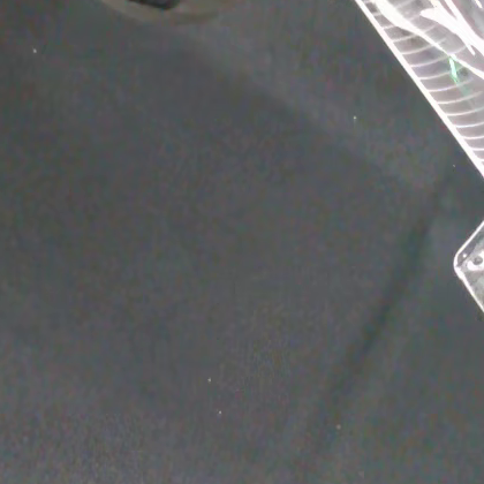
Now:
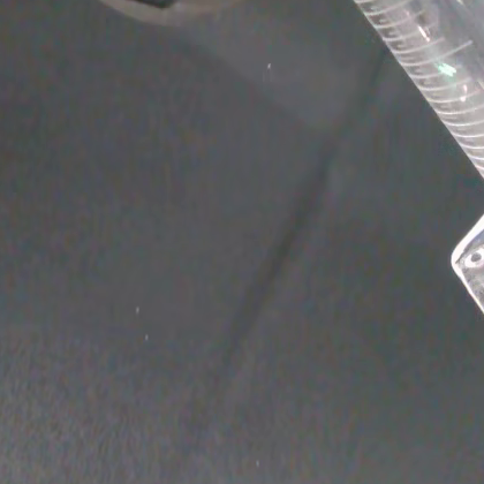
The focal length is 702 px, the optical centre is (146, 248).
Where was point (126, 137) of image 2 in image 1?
[197, 192]
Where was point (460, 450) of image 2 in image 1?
out of view
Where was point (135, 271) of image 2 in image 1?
[207, 336]
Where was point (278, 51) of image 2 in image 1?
[362, 104]
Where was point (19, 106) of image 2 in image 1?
[85, 159]
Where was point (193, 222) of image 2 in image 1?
[271, 285]
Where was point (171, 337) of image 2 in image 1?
[249, 414]
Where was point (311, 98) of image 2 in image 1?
[402, 153]
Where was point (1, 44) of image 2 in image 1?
[69, 98]
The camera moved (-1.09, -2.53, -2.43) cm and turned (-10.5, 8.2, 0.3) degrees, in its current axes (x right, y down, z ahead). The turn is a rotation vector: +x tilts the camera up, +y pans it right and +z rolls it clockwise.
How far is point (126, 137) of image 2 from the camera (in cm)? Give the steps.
Match in image 1: (197, 192)
Lens distortion: small
With the camera's turn undone = (197, 192) rotated by (10.5, -8.2, -0.3) degrees = (95, 59)
Parallax in y = 59 − 137 = -78 px
Pixels from centre = 59 − 248 = -189 px
Depth = (focal length × move down − pixels from centre × move ahead) ÷ parallax = (702 × (-2.53) − (-189) × (-2.43)) ÷ (-78) = (-1776.06 − 459.27) ÷ (-78) = -2235.33 ÷ (-78) = 28.7 cm
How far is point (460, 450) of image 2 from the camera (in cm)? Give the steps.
Match in image 1: out of view, so can't triangulate
Estimated depth ≈ 36.6 cm
